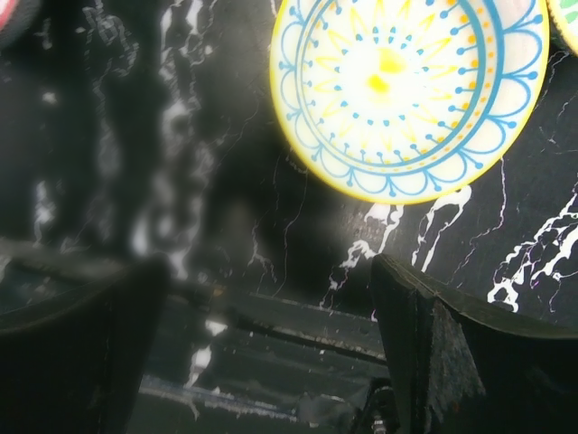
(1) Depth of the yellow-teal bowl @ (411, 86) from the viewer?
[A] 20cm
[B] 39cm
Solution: [A]
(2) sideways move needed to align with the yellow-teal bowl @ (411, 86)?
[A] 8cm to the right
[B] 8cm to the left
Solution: [A]
